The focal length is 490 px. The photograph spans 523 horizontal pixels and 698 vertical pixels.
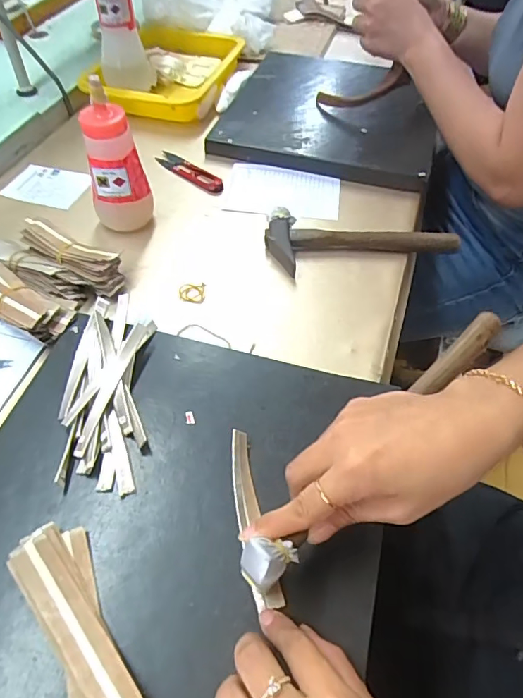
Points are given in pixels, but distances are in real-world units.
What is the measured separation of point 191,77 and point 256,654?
2.646ft

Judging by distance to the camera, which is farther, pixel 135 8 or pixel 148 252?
pixel 135 8

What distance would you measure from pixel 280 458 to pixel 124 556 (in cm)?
12.9

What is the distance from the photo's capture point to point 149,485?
35.9 cm

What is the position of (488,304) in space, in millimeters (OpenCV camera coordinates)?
(331, -64, 708)

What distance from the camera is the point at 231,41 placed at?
2.718 feet

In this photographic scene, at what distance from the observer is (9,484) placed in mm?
355

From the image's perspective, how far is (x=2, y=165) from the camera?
2.039 ft

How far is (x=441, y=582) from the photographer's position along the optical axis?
456 millimetres

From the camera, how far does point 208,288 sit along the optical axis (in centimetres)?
50.6

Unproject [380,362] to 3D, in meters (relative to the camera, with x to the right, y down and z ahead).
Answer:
(0.113, 0.012, 0.459)

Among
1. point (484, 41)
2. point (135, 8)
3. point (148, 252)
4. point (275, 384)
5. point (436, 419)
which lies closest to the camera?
point (436, 419)

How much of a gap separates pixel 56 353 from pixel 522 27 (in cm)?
60.6

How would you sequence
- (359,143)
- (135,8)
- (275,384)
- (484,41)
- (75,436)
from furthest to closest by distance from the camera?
(135,8) > (484,41) > (359,143) > (275,384) > (75,436)

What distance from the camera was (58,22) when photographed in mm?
859

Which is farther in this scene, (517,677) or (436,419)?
(517,677)

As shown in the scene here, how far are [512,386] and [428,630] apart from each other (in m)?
0.266

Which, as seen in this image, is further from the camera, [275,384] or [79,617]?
[275,384]

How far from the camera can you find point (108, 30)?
2.213ft

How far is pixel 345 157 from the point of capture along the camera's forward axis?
2.043 feet

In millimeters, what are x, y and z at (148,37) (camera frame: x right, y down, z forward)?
(-205, -563, 878)

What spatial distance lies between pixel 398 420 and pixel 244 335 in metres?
0.229

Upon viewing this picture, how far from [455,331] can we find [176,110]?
1.711 ft
